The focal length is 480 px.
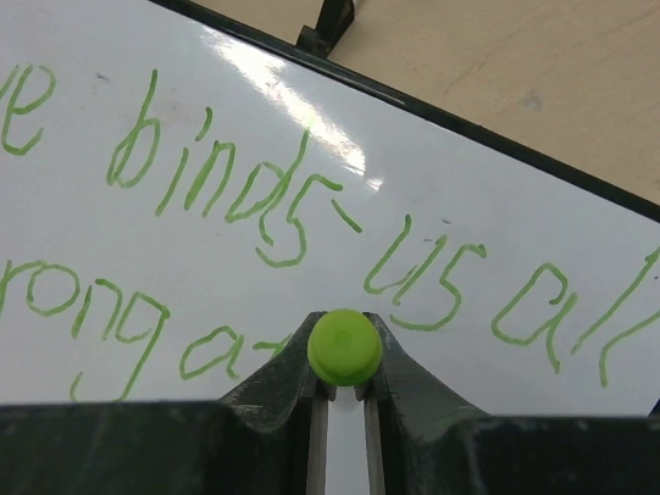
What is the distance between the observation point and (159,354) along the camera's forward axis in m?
0.204

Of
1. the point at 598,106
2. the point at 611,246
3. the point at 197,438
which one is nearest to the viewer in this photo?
the point at 197,438

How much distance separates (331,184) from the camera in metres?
0.186

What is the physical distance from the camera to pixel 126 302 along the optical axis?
205 mm

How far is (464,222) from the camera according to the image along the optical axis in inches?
7.14

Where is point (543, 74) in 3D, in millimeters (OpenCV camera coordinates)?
(156, -126, 347)

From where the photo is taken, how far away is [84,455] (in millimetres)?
33

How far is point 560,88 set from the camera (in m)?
0.341

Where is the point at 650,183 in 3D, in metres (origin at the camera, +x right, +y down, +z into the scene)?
(0.214, -0.043, 0.310)

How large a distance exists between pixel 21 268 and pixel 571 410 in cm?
23.9

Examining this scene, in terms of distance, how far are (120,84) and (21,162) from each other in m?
0.057

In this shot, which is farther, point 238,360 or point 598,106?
point 598,106

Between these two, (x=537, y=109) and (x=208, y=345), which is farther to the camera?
(x=537, y=109)

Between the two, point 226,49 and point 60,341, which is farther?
point 60,341

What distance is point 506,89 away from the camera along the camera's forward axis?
0.347m

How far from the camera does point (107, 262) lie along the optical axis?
0.204m

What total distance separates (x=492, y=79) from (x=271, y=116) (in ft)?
0.754

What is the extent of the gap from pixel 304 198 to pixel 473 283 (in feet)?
0.242

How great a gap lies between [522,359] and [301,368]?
12.0 cm

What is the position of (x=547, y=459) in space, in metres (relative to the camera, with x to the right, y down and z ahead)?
(0.015, 0.014, 0.031)

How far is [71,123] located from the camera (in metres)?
0.202

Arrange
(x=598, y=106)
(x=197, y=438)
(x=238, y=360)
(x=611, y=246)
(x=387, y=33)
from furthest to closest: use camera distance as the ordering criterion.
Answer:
(x=387, y=33)
(x=598, y=106)
(x=238, y=360)
(x=611, y=246)
(x=197, y=438)

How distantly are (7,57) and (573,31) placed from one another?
359 millimetres
